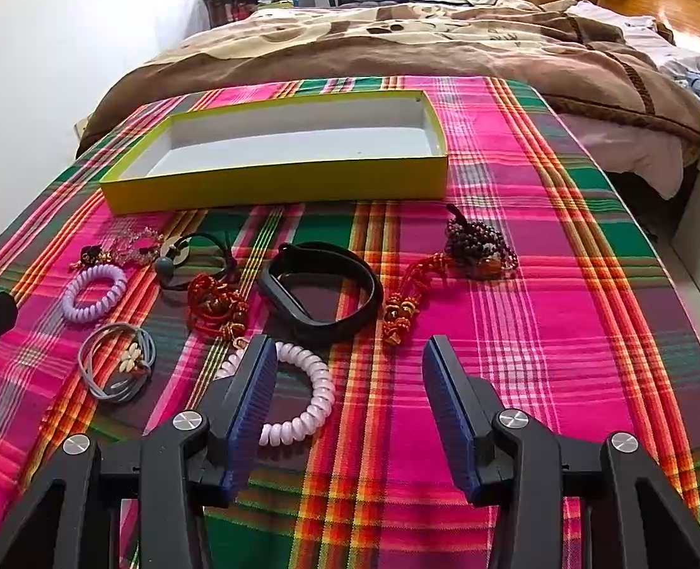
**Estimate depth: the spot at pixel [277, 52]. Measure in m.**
0.819

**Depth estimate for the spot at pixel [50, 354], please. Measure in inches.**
7.3

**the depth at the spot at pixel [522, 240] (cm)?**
22.6

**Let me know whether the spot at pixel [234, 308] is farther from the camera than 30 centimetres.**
no

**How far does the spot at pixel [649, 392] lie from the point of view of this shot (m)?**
0.141

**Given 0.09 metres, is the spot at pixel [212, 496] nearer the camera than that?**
yes

